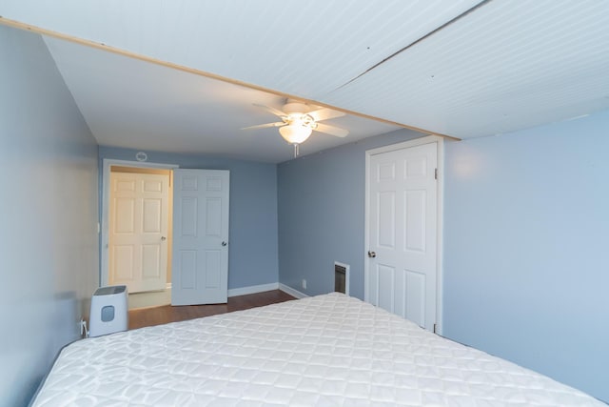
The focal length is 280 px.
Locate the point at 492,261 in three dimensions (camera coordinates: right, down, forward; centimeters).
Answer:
(144, 45, 211)

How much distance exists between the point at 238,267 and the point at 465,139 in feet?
12.3

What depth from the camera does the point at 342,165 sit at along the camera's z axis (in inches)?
140

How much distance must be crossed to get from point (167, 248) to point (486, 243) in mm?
4854

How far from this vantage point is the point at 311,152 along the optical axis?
4.04 meters

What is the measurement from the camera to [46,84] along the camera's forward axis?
141 centimetres

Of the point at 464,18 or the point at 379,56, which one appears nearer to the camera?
the point at 464,18

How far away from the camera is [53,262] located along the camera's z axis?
1519mm

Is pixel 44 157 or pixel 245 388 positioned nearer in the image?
pixel 245 388

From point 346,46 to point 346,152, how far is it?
7.99 ft

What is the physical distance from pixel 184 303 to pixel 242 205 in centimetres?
173

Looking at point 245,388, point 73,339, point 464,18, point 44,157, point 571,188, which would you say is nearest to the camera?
point 464,18

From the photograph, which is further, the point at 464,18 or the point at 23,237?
the point at 23,237

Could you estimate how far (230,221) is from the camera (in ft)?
15.1

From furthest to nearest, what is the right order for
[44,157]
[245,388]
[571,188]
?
[571,188], [44,157], [245,388]

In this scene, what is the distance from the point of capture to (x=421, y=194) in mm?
2604

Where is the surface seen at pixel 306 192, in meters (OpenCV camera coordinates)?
(0.04, -0.17, 4.21)

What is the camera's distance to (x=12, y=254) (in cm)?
101

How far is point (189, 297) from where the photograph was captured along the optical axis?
411cm

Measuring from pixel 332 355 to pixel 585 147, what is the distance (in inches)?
76.4

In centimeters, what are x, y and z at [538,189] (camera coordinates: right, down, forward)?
(159, -10, 188)

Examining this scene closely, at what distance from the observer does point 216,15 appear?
91 cm

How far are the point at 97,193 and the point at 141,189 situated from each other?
121cm
